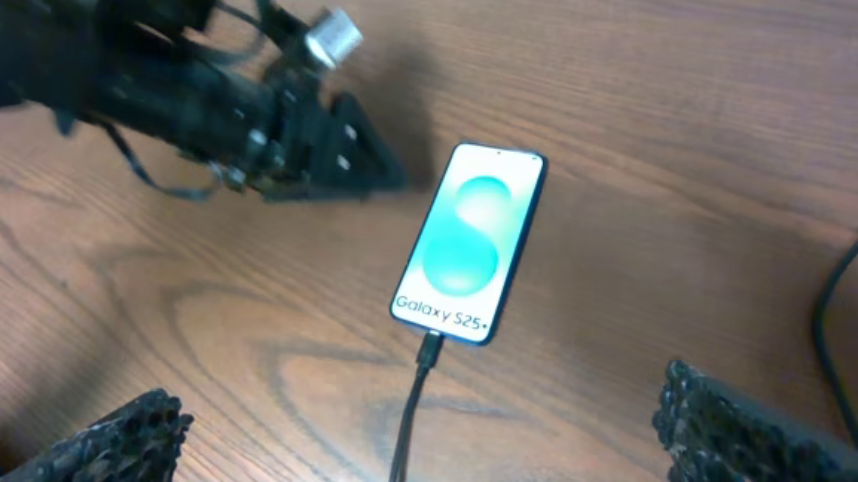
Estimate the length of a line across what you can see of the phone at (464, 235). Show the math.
True span: about 7.4 cm
Edges: (424, 222), (519, 253)
Apparent span = sqrt((519 - 424)^2 + (253 - 222)^2) = 100 px
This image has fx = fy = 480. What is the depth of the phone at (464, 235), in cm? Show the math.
Distance = focal length * true span / apparent span = 480 * 7.4 / 100 = 35.5 cm
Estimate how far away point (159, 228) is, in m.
0.438
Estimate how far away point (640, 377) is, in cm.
29.8
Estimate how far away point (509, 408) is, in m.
0.307
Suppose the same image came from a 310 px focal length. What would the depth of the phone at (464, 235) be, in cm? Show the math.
Distance = focal length * true span / apparent span = 310 * 7.4 / 100 = 22.9 cm
